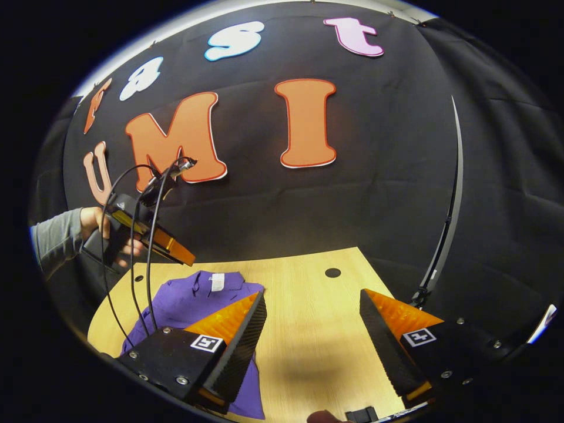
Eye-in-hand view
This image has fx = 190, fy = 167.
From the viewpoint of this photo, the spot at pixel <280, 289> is 21.8 inches away.
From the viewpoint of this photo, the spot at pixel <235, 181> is 21.4 inches away.
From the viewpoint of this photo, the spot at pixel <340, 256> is 27.6 inches away.
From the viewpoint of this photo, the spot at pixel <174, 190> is 21.2 inches away.
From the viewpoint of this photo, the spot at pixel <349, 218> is 25.2 inches away.
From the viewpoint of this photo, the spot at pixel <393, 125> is 18.2 inches away.
